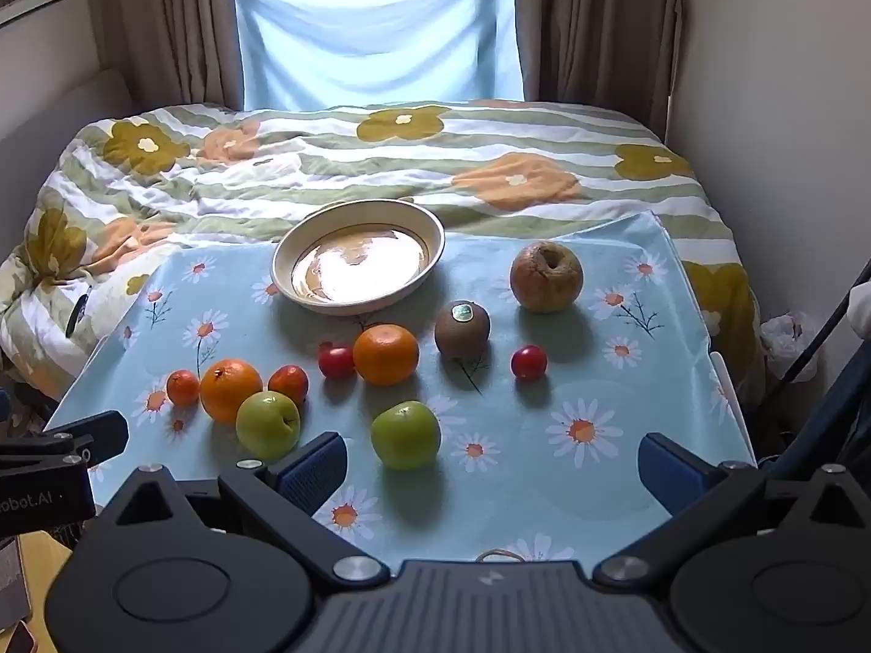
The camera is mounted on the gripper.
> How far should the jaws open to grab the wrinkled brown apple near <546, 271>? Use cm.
Around 7.0 centimeters
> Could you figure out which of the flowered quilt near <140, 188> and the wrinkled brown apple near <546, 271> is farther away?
The flowered quilt
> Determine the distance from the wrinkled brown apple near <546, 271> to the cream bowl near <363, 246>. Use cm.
Around 23.5 centimeters
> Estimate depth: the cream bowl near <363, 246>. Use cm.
Around 52.7 centimeters
